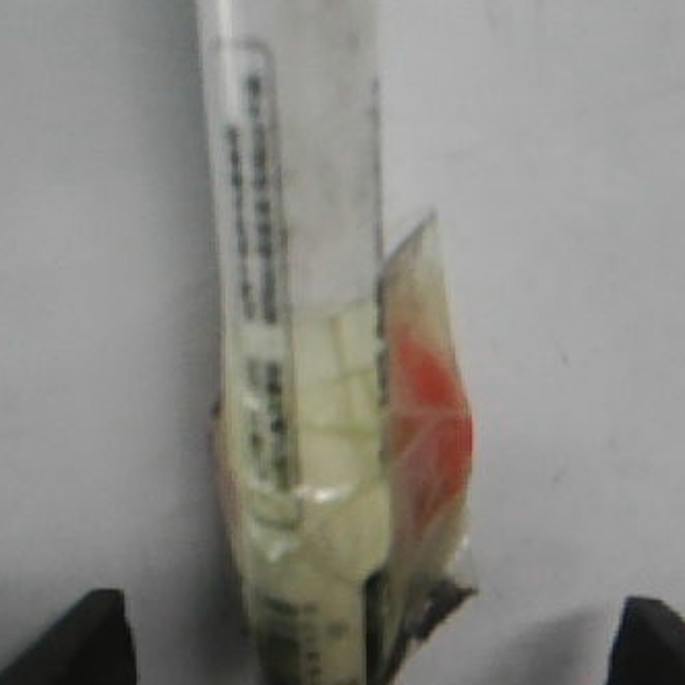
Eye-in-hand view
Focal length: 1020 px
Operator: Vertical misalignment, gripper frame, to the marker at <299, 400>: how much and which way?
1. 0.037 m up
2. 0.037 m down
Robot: 1. 0.037 m up
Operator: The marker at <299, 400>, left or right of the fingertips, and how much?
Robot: 0.007 m left
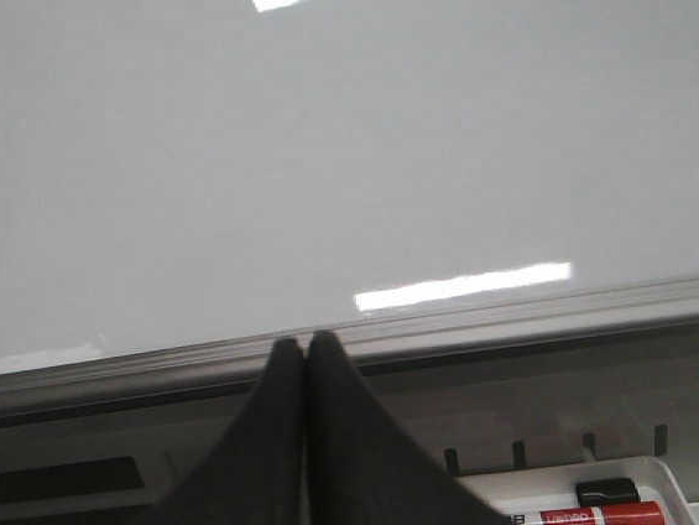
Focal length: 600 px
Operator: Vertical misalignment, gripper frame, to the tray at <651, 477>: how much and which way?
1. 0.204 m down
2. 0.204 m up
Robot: 1. 0.204 m down
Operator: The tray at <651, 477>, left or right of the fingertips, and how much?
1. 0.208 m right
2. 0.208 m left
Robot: 1. 0.208 m right
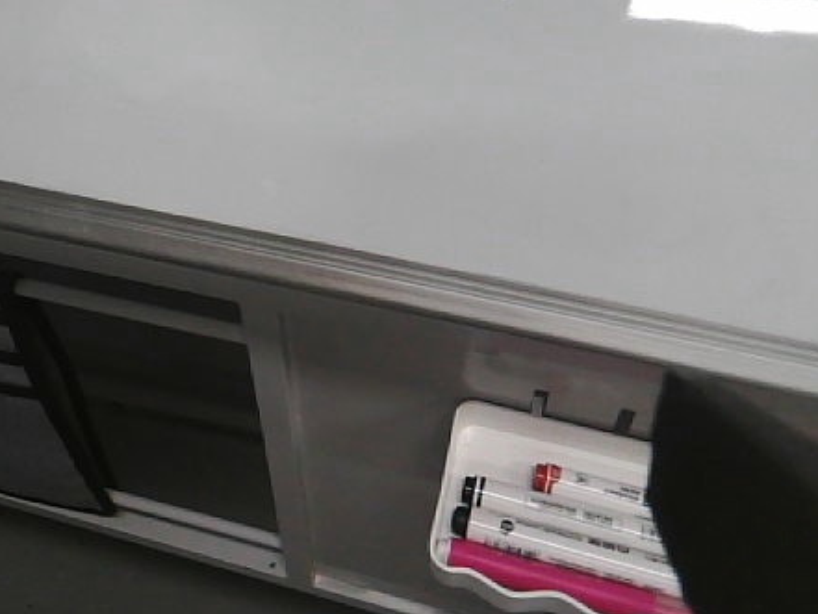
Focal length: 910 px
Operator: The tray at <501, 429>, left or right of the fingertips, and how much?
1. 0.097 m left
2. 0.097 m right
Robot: 2. 0.097 m right
